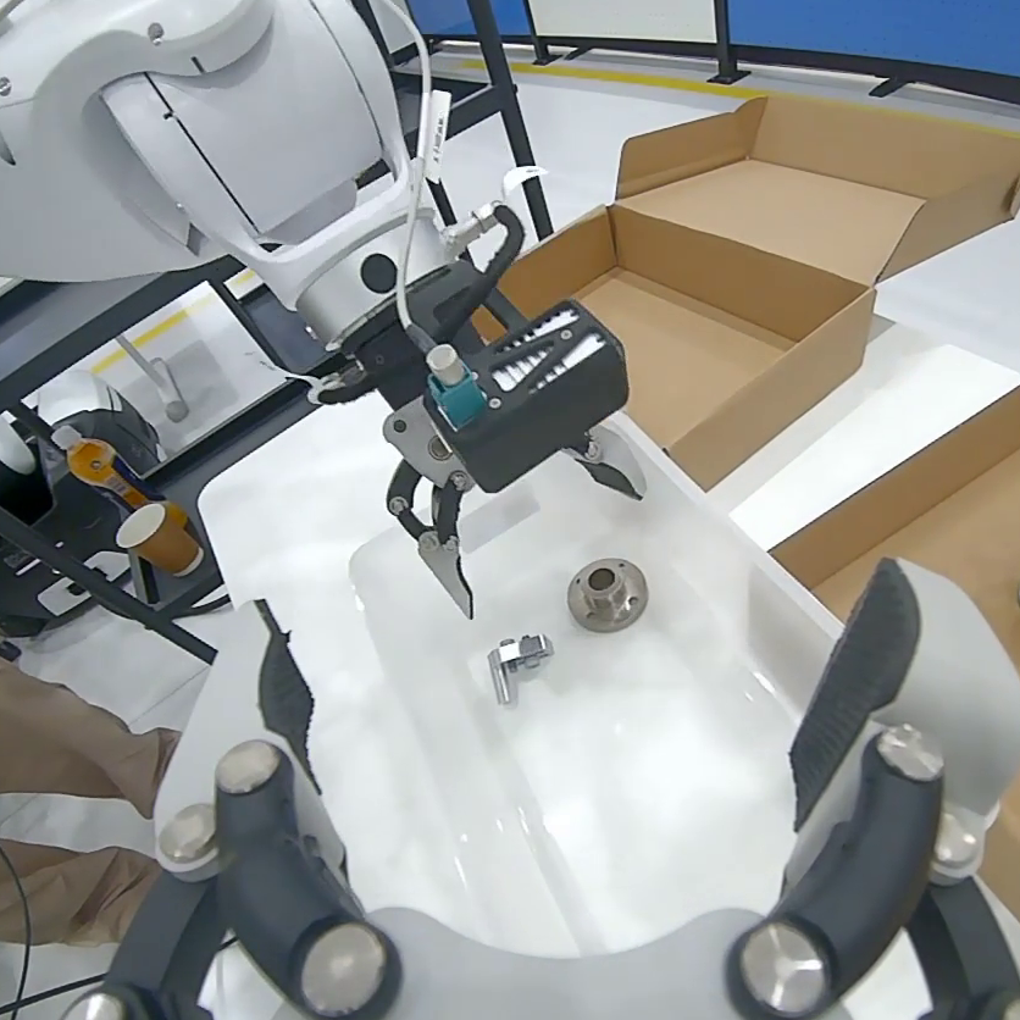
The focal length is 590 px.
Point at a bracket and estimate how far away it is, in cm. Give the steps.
Pixel: (511, 654)
Opposite edges: (493, 687), (535, 635)
Size in pixels = sqrt((535 - 493)^2 + (687 - 635)^2) = 67 px
True size: about 4.2 cm
Distance = focal length * true size / size in pixels = 590 * 4.2 / 67 = 37.0 cm
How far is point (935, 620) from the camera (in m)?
0.08
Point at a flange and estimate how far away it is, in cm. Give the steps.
Pixel: (606, 598)
Opposite edges: (567, 596), (648, 596)
Size in pixels = 648 - 567 = 81 px
True size: about 5.5 cm
Distance = focal length * true size / size in pixels = 590 * 5.5 / 81 = 40.1 cm
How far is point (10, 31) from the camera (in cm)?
19.0
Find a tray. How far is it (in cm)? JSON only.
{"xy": [681, 774], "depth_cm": 32.5}
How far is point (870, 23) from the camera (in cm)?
166.7
